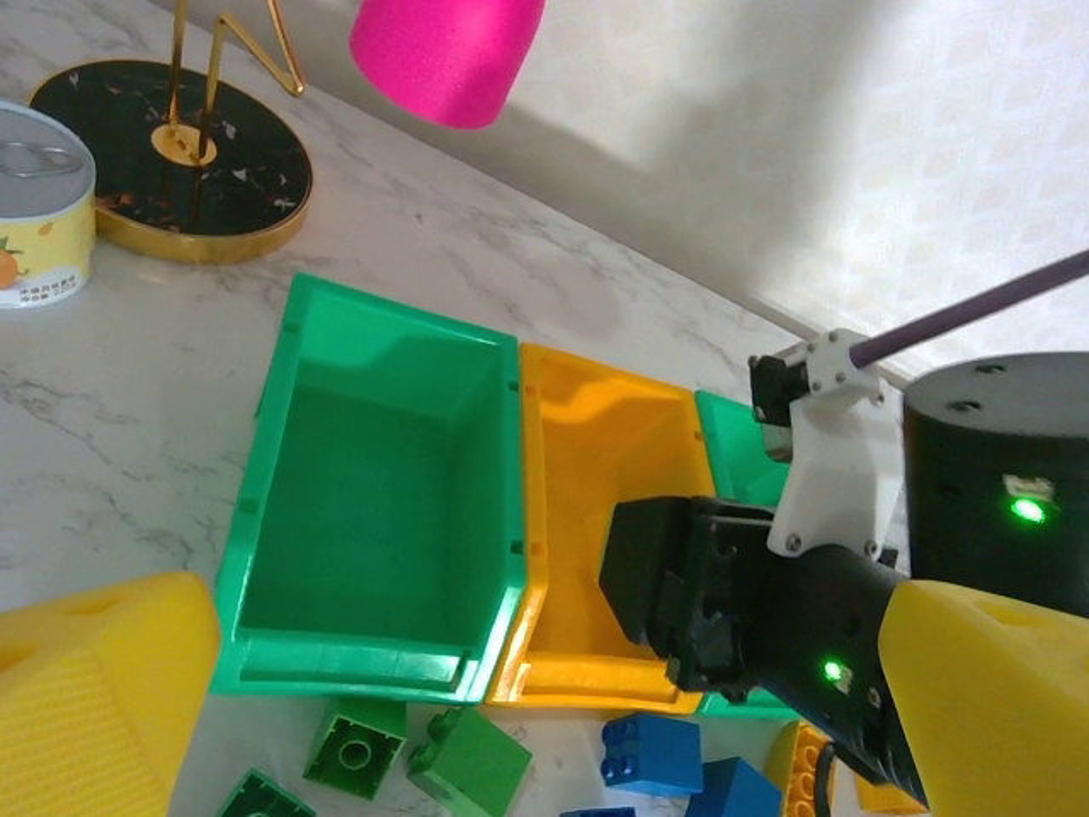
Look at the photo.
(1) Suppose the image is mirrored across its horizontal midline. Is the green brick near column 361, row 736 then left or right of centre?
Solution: left
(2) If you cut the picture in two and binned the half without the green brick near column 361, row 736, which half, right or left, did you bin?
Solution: right
